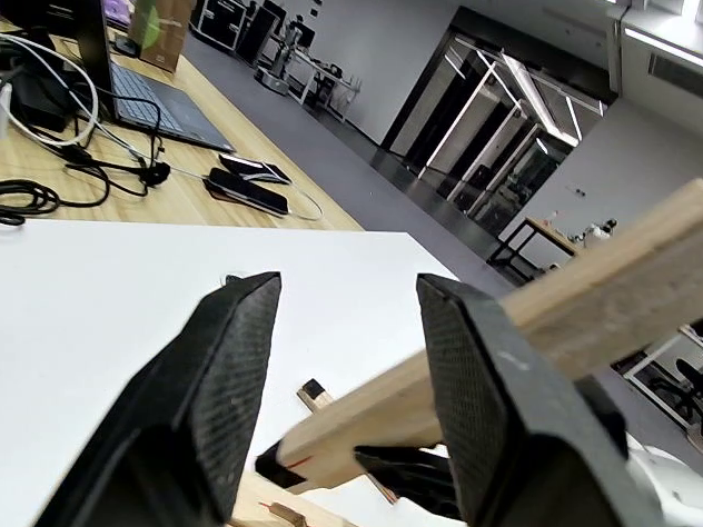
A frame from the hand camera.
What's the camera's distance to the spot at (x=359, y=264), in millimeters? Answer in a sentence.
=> From where the picture was taken, the spot at (x=359, y=264) is about 682 millimeters away.
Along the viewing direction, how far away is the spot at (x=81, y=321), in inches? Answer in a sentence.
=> The spot at (x=81, y=321) appears at a camera distance of 11.5 inches.
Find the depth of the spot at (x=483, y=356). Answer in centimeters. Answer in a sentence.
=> The distance between the lens and the spot at (x=483, y=356) is 6.1 centimeters.
